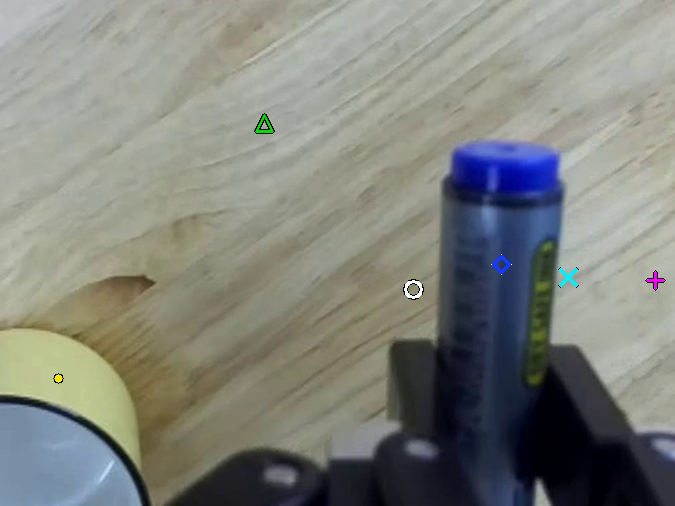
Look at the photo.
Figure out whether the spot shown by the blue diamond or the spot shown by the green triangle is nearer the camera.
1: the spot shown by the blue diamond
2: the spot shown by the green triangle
1: the spot shown by the blue diamond
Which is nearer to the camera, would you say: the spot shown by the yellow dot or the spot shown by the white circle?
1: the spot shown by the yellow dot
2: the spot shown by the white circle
1: the spot shown by the yellow dot
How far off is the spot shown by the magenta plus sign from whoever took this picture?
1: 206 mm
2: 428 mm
2: 428 mm
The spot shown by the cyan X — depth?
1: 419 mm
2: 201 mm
1: 419 mm
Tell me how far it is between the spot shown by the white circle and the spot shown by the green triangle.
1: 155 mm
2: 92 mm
2: 92 mm
